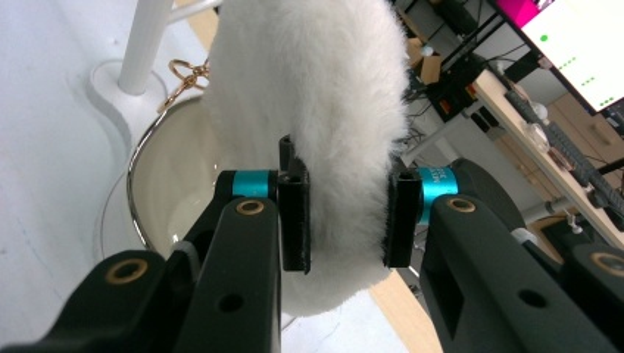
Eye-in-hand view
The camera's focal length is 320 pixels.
I need to know which is nearer the camera, pixel (451, 265) or pixel (333, 103).
Pixel (451, 265).
Quick one: pixel (527, 178) or pixel (421, 115), which is farther out from the camera?
Pixel (421, 115).
I need to know: is pixel (278, 111) nearer the camera than pixel (109, 172) is?
Yep.
What distance is there between pixel (527, 178) and pixel (278, 111) (mm)?
1711 mm.
Kindly provide the distance between pixel (346, 140) and pixel (109, 172). (in mm)
202 mm.
Estimate the true distance between pixel (421, 115) and pixel (451, 265). (in mm)
2343 mm.
How far is pixel (346, 140) from me, looking through this camera (mm)?
92 mm.
